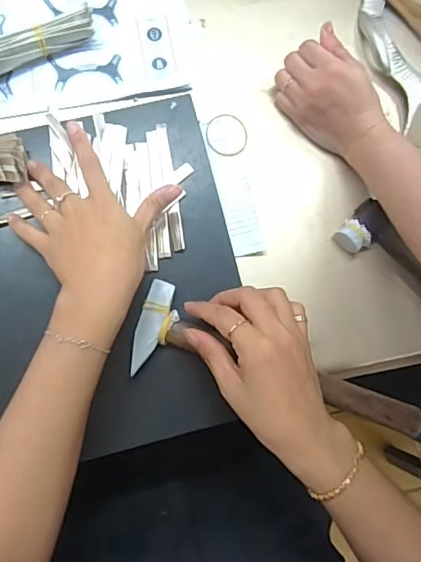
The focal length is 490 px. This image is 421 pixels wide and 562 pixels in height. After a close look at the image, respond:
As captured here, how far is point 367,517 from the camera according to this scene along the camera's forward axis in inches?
14.50

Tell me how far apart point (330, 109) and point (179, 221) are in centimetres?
17.9

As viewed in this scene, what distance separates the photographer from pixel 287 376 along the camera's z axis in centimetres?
36.3

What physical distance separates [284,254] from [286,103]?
0.499 feet

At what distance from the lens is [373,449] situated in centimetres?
122.5

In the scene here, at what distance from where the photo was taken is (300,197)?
48.6 centimetres

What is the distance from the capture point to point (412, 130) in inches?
20.08

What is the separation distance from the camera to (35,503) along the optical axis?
33.3 cm

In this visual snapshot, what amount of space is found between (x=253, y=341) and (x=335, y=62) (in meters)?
0.273

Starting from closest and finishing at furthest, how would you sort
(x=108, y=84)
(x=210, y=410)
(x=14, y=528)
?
(x=14, y=528) → (x=210, y=410) → (x=108, y=84)

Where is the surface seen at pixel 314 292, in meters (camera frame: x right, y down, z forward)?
(0.098, 0.009, 0.482)

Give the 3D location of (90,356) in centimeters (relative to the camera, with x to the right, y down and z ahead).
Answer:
(-8.5, 5.2, 34.5)

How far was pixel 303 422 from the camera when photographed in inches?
14.37

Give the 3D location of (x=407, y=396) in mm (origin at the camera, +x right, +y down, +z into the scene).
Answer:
(246, 142, 662)

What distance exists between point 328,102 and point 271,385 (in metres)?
0.268

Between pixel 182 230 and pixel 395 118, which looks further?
pixel 395 118

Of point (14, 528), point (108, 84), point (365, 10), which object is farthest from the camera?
point (365, 10)

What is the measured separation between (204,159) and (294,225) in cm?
10.9

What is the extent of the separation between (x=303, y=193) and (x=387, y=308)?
0.449 ft

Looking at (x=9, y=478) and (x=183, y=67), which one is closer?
(x=9, y=478)

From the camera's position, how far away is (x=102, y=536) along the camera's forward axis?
0.457 meters

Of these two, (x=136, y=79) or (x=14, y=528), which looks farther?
(x=136, y=79)

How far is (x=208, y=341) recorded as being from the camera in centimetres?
39.5
